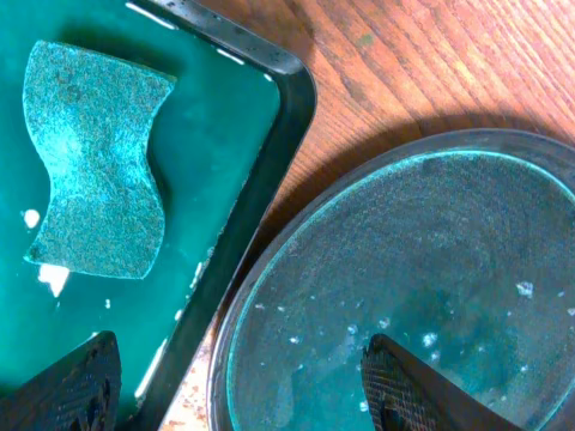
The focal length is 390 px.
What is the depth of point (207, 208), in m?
0.242
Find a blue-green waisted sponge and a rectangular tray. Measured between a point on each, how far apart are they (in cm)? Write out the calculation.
Blue-green waisted sponge: at (90, 162), depth ≈ 19.7 cm
Rectangular tray: at (294, 97), depth ≈ 21.9 cm
Difference across the image ≈ 11.3 cm
Depth difference = 21.9 - 19.7 = 2.2 cm
Total distance = √(difference across the image² + depth difference²) = √(11.3² + 2.2²) = 11.5 cm
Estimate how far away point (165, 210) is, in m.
0.237
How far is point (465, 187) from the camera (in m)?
0.272
